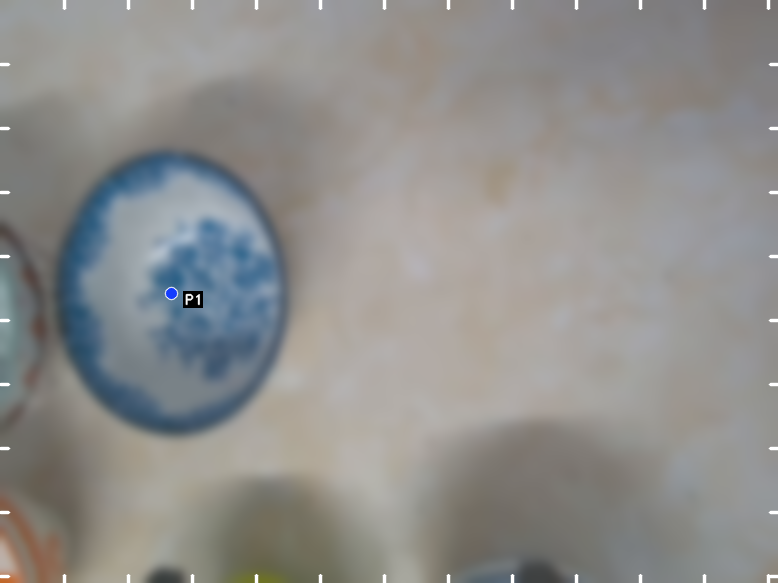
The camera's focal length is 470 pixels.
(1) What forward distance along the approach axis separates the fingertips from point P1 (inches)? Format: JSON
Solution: {"estimate_in": 6.5}
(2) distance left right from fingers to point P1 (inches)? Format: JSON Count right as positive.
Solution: {"right_in": -3.7}
